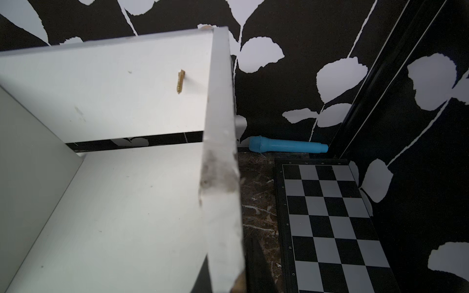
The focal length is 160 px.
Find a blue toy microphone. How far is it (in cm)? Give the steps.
Position in the image: (261, 144)
Opposite edges: (249, 144), (327, 145)
Size in the image = sqrt((327 - 249)**2 + (145 - 144)**2) = 78 px
True size ~ 22.8 cm
Depth = focal length * true size / size in the image = 160 * 22.8 / 78 = 46.8 cm
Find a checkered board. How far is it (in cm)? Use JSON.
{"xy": [334, 259], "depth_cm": 29.5}
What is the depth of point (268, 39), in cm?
30.0
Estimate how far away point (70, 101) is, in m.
0.15
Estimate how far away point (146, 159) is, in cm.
20.0
